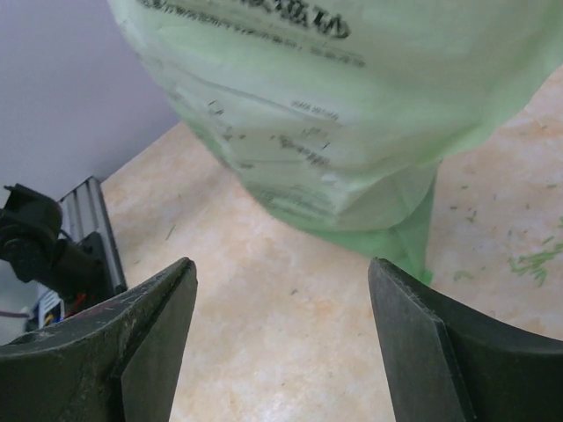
Prompt: Report the depth value at the spot at (91, 239). Round it.
Response: 0.60 m

Prompt: What's the distance from my viewpoint to the spot at (95, 107)? Round it.
Response: 0.73 m

Prompt: From the camera's point of view, how much farther is the spot at (201, 290) than the spot at (150, 354)? Round it.
Response: 0.33 m

